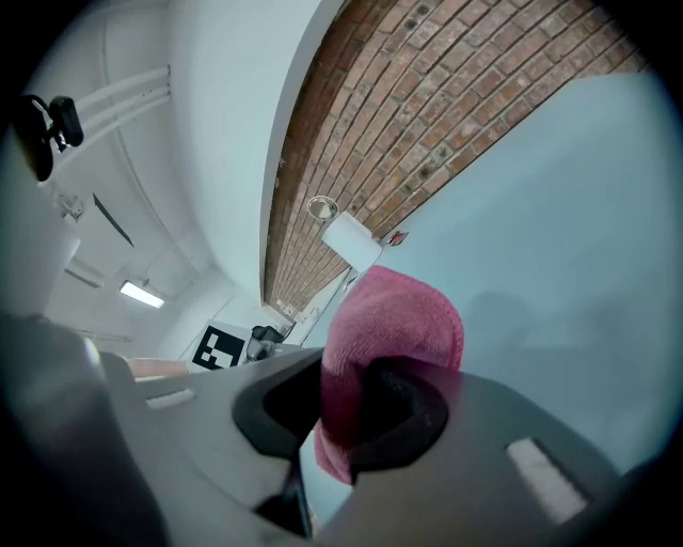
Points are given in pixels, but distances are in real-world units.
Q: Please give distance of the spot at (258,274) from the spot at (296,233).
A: Just about 105.5 centimeters.
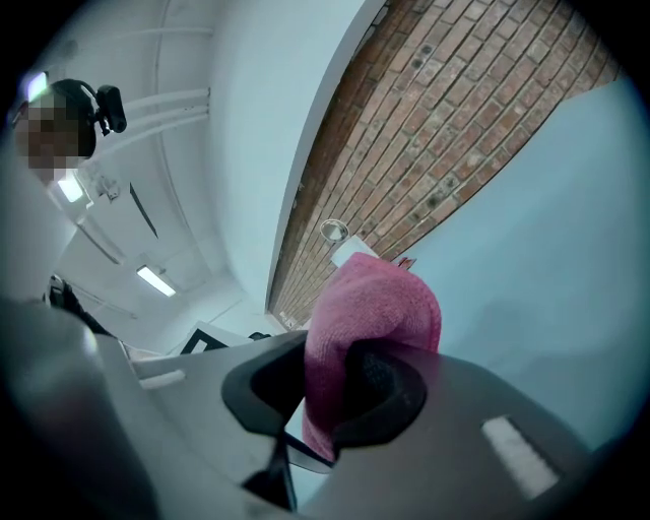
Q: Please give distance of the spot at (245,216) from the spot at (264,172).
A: Just about 65.4 centimeters.
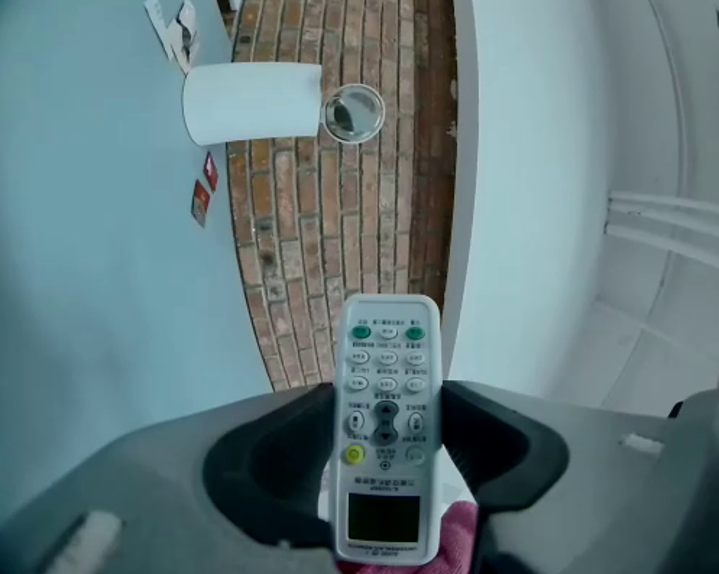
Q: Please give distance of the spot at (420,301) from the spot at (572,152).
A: Just about 120.8 centimeters.
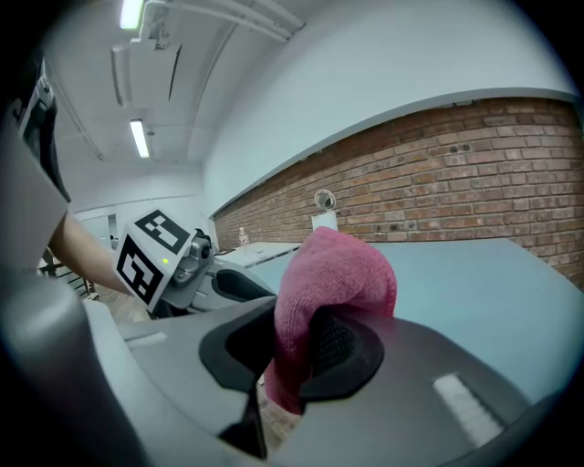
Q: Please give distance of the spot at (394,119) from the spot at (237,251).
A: Just about 152.5 centimeters.
